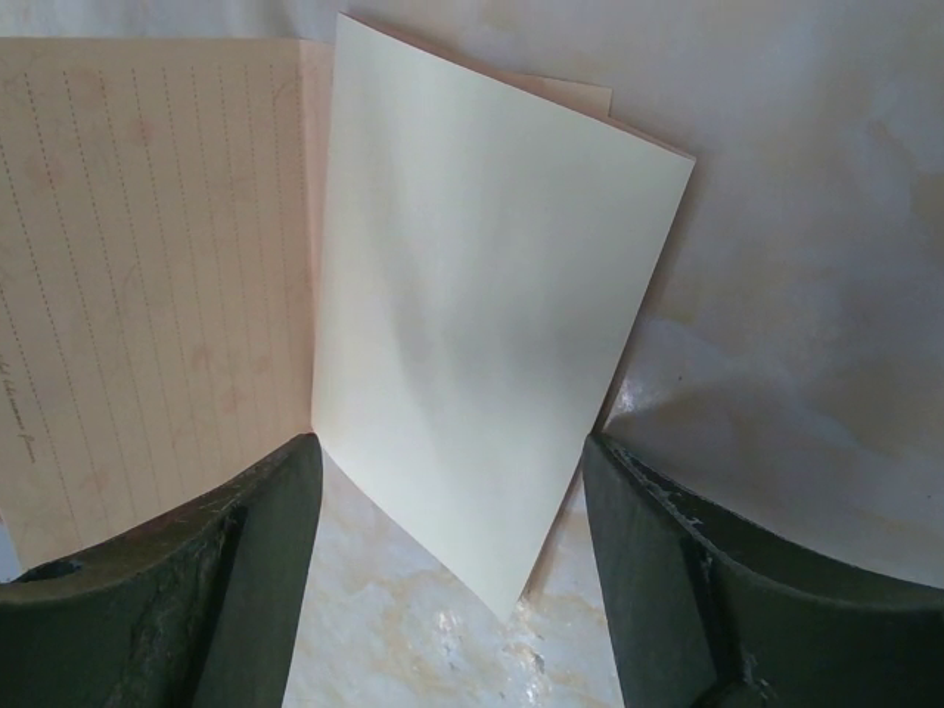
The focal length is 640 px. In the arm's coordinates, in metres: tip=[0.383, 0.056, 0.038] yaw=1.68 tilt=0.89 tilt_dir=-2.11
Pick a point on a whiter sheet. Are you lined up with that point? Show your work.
Whiter sheet: pixel (503, 202)
Spot straight below the gripper: (520, 413)
Offset right in the image ~ -0.006 m
Offset up in the image ~ 0.053 m
Image right, in the arm's axes = (cos(yaw), sin(yaw)) = (cos(1.68), sin(1.68)) = (-0.109, 0.994)
Image up, in the arm's axes = (-sin(yaw), cos(yaw)) = (-0.994, -0.109)
Move = offset right * image right + offset up * image up = -0.006 * (-0.109, 0.994) + 0.053 * (-0.994, -0.109) = (-0.052, -0.012) m
Target = tip + move = (0.383, 0.056) + (-0.052, -0.012) = (0.331, 0.044) m
Length of the move = sqrt((-0.052)**2 + (-0.012)**2) = 0.053 m
Lined up (within 0.02 m)? 0.053 >= 0.02, so no
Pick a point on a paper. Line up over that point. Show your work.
Paper: pixel (90, 162)
Spot straight below the gripper: (520, 413)
Offset right in the image ~ -0.073 m
Offset up in the image ~ 0.062 m
Image right, in the arm's axes = (cos(yaw), sin(yaw)) = (cos(1.68), sin(1.68)) = (-0.109, 0.994)
Image up, in the arm's axes = (-sin(yaw), cos(yaw)) = (-0.994, -0.109)
Move = offset right * image right + offset up * image up = -0.073 * (-0.109, 0.994) + 0.062 * (-0.994, -0.109) = (-0.054, -0.079) m
Target = tip + move = (0.383, 0.056) + (-0.054, -0.079) = (0.329, -0.023) m
Length of the move = sqrt((-0.054)**2 + (-0.079)**2) = 0.096 m
Already lined up (within 0.02 m)? 0.096 >= 0.02, so no
